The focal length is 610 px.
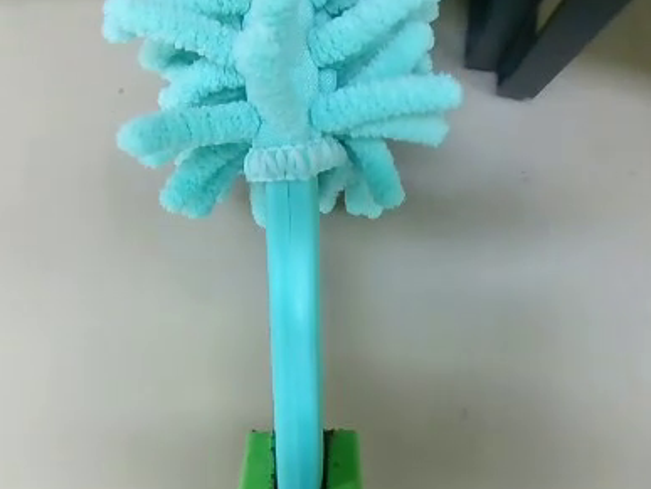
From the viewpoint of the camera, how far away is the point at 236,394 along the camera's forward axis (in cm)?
19.2

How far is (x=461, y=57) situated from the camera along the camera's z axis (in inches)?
7.26

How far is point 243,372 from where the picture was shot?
0.628ft

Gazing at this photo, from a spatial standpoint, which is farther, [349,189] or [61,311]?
[61,311]

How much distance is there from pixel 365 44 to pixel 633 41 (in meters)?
0.126

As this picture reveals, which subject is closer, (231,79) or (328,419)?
(231,79)

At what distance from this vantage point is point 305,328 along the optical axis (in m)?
0.113

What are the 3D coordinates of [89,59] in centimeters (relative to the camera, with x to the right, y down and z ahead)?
(-8.0, -6.6, 19.5)

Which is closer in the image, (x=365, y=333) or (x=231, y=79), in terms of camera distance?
(x=231, y=79)

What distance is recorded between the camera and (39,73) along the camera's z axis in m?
0.197

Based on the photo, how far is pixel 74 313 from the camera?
19.6 centimetres

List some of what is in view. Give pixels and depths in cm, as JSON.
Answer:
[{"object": "teal duster", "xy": [285, 47], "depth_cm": 9.9}]

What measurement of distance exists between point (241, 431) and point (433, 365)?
0.066 meters

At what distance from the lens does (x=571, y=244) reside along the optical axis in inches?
7.15

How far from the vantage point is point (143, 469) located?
0.641 feet

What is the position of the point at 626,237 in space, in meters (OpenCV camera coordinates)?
(0.097, -0.004, 0.180)

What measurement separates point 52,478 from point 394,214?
155mm
